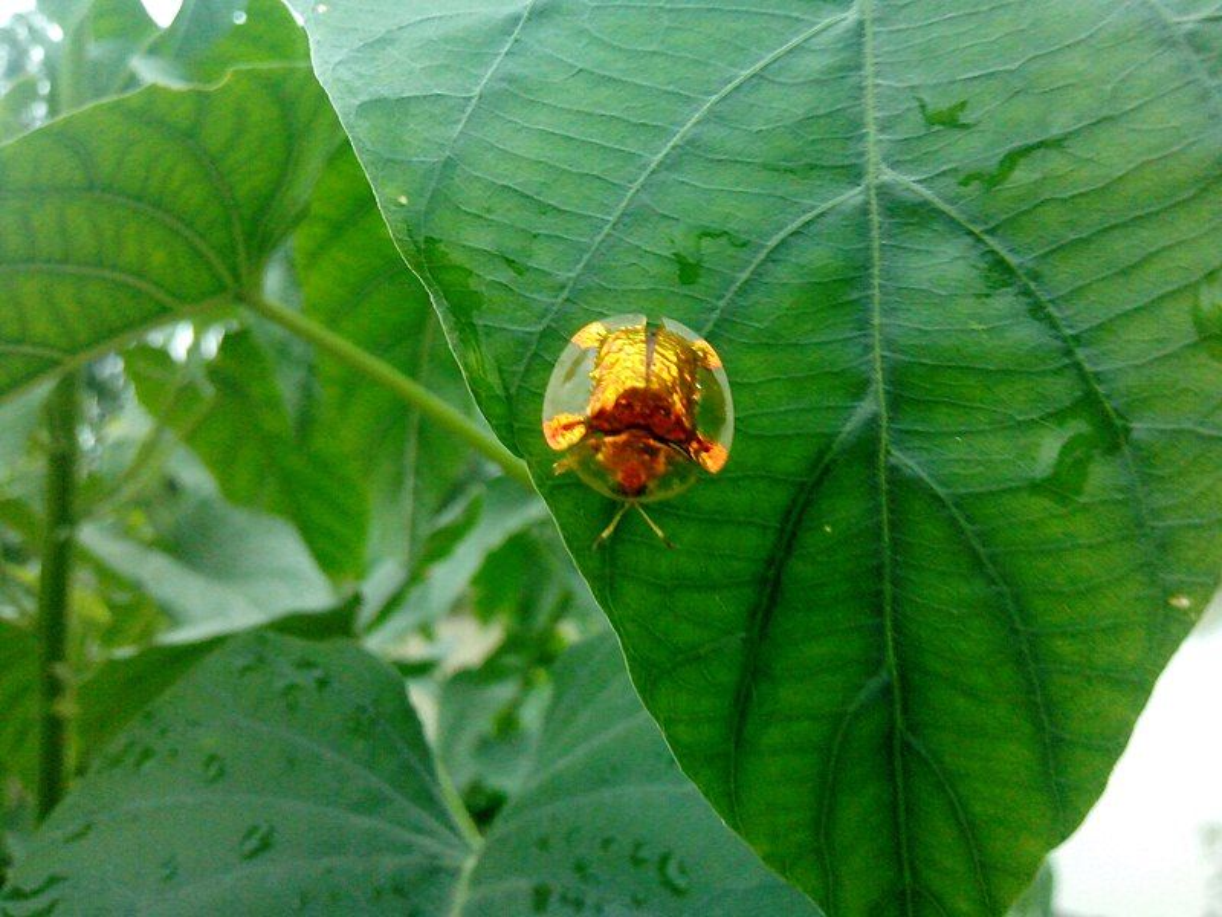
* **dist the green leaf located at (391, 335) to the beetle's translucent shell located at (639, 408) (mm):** 43
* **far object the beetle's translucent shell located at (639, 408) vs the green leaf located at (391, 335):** green leaf
